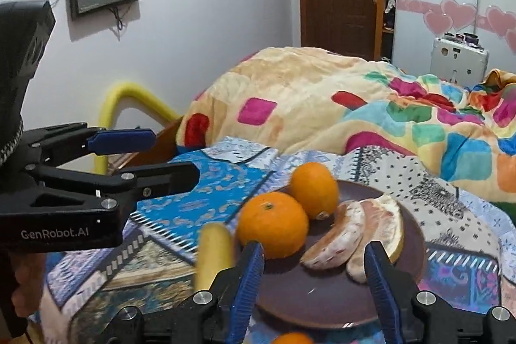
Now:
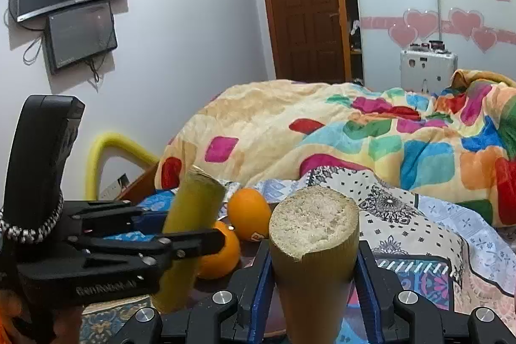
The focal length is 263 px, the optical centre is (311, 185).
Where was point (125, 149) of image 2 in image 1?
[143, 102]
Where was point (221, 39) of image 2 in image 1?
[251, 0]
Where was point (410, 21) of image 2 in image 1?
[446, 10]
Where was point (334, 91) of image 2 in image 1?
[372, 68]
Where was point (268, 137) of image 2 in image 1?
[309, 106]
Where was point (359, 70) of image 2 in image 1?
[389, 49]
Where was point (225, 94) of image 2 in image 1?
[261, 54]
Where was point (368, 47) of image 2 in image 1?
[400, 28]
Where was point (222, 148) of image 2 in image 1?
[258, 110]
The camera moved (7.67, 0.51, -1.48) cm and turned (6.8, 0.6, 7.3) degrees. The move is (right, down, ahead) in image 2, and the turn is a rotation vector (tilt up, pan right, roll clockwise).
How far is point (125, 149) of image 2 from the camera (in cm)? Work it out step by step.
Same point in image 1: (143, 102)
Lens distortion: too large to triangulate
Depth by eye ≈ 117.1 cm
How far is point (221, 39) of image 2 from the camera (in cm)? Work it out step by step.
Same point in image 1: (251, 0)
Lens distortion: too large to triangulate
Depth by eye ≈ 188.4 cm
